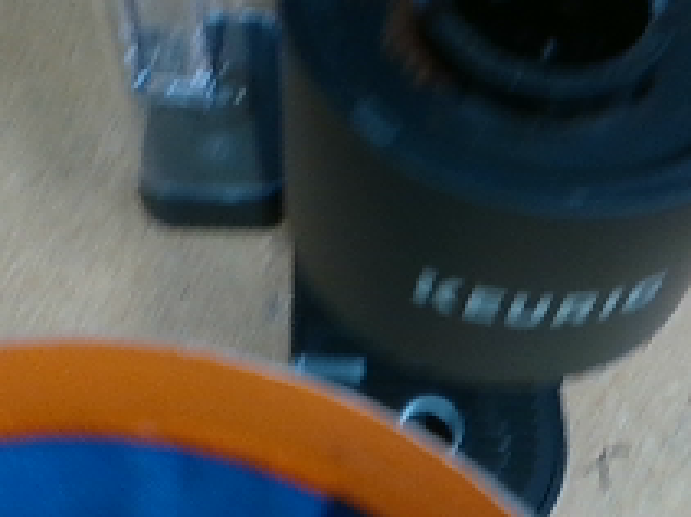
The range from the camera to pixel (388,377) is 43.4 cm.
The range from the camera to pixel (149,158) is 47.2 cm.
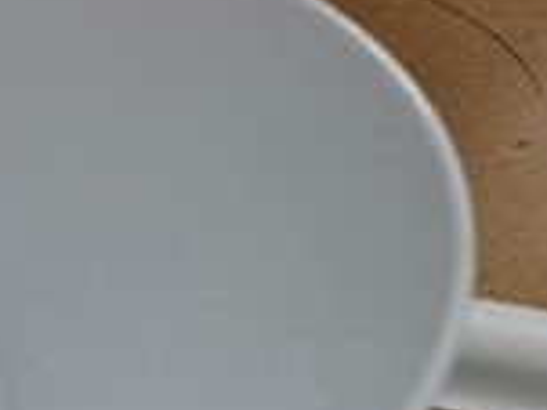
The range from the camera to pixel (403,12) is 66.3 cm.
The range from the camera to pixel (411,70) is 60.7 cm.
